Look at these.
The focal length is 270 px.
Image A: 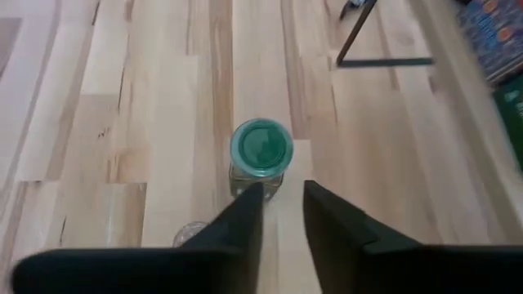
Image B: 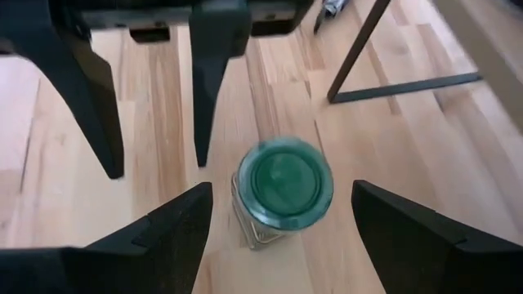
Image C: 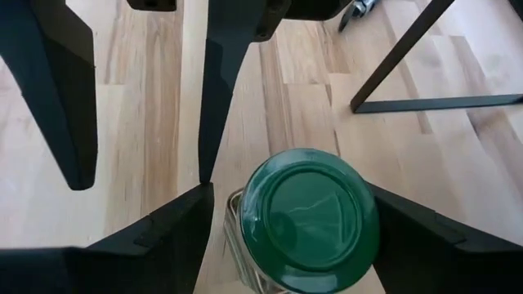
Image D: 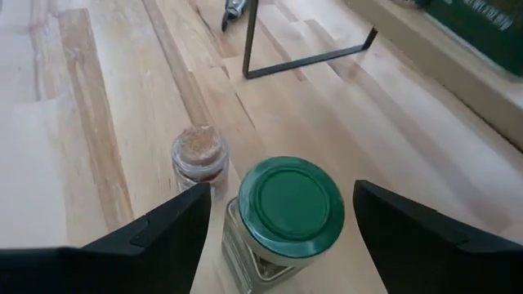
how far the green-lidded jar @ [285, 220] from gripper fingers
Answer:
1.2 cm
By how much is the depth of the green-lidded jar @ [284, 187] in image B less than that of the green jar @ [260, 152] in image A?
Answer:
6.6 cm
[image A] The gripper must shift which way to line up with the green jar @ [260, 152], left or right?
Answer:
Left
